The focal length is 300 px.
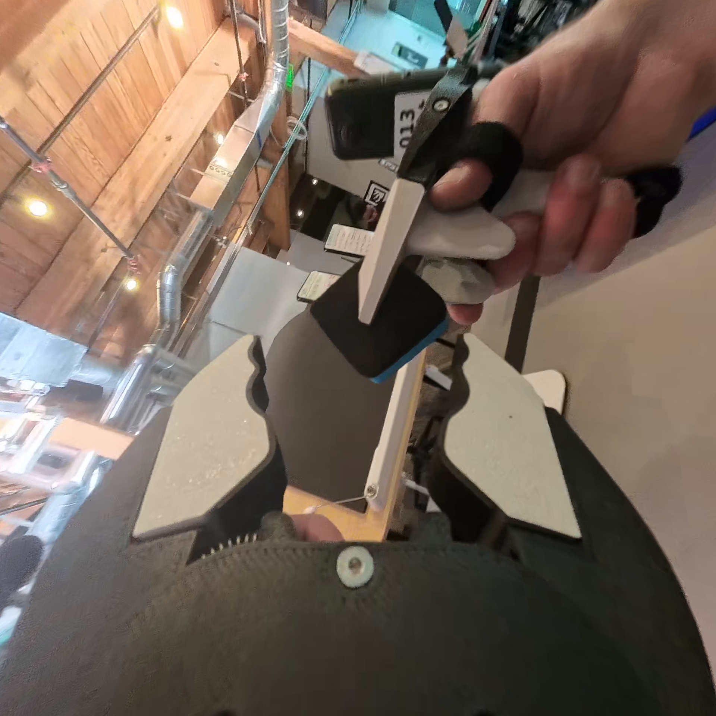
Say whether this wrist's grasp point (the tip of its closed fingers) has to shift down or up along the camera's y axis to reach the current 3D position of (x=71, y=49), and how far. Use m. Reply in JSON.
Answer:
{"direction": "up", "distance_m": 2.183}

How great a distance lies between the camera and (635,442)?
252mm

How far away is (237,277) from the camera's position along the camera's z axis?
15.564 feet

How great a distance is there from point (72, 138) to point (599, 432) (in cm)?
370.3

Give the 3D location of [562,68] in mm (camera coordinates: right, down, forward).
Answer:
(91, -128, 133)

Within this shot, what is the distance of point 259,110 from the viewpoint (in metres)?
3.536

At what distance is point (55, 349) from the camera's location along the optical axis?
6.281 feet

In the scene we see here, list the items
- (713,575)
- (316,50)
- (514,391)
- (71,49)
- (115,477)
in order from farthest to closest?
1. (316,50)
2. (71,49)
3. (713,575)
4. (514,391)
5. (115,477)

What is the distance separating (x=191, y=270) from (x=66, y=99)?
1834 mm

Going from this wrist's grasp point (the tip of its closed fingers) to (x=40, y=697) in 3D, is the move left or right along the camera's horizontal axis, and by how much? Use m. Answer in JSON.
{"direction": "left", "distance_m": 0.043}

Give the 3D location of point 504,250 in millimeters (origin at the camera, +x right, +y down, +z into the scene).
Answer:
(64, -47, 131)

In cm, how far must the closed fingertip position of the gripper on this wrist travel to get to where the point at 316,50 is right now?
505.4

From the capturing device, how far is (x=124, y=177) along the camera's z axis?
282.8 centimetres

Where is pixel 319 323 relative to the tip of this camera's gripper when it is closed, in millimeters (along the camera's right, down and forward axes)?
(-19, -6, 2)

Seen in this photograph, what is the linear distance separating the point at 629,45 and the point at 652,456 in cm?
26.5

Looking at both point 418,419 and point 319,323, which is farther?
point 418,419

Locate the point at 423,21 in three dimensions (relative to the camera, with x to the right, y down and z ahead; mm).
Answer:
(1077, -5507, 4915)

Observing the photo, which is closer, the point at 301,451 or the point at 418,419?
the point at 301,451

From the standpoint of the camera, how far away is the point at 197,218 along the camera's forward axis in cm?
315.5

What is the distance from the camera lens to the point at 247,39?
11.302 ft

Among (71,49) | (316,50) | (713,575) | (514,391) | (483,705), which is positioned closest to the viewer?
(483,705)

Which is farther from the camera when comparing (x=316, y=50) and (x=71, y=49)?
(x=316, y=50)

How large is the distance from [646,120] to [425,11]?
7.221m

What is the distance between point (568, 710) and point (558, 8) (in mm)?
4759

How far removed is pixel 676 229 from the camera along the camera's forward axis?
0.284 metres

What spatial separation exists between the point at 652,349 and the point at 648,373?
2.3cm

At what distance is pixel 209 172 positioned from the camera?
325.0cm
